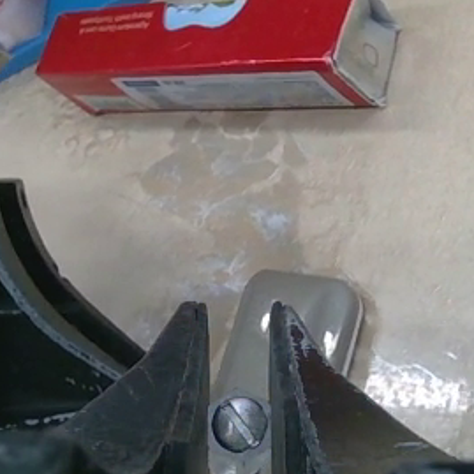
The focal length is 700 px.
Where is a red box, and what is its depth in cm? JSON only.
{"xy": [311, 44], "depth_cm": 27.1}
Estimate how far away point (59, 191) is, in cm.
39.8
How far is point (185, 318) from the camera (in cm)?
13.7
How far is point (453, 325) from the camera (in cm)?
24.3
